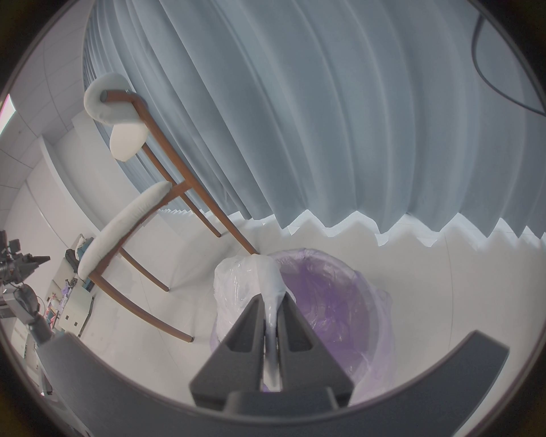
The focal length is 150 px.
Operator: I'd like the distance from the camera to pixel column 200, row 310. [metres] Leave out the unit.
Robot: 0.507
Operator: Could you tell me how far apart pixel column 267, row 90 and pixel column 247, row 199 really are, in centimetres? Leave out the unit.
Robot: 44.5
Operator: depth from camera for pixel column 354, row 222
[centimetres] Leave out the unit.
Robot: 49.8
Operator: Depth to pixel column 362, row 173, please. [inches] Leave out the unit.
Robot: 15.3
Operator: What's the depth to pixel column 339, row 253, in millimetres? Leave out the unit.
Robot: 443
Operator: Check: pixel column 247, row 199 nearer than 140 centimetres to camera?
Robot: Yes.
